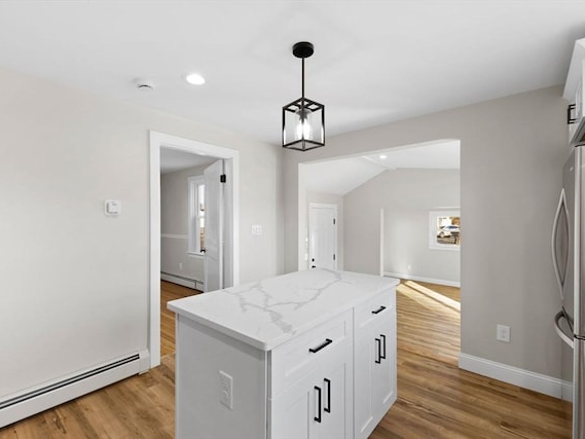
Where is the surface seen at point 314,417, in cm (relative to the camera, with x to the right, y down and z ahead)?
(9, 88, 140)

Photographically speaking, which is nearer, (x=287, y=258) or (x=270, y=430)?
(x=270, y=430)

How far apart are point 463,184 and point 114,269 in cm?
309

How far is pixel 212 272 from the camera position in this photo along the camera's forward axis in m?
3.88

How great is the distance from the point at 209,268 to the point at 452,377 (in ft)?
9.21

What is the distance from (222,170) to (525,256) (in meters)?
3.01

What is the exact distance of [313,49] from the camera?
184cm

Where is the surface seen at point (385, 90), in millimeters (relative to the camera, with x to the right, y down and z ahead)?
(720, -1005, 2491)

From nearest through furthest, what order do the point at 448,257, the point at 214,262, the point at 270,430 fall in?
the point at 270,430, the point at 214,262, the point at 448,257

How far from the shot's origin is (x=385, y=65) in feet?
6.86

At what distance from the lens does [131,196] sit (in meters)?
2.68

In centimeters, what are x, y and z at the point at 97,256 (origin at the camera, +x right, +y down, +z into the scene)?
(-156, 30, 246)

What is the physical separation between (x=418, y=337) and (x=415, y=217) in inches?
159

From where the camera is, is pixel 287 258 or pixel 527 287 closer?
pixel 527 287

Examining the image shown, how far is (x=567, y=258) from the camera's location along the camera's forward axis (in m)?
1.99

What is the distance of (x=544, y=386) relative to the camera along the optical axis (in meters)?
2.46

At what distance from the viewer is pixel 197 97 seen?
2.57 metres

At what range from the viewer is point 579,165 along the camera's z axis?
5.52 ft

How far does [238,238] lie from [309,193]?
2935 mm

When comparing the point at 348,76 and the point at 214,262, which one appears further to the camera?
the point at 214,262

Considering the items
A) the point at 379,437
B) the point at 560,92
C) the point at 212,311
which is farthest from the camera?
the point at 560,92

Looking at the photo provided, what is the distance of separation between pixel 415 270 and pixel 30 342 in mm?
6777

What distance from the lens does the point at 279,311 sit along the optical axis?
1.51m
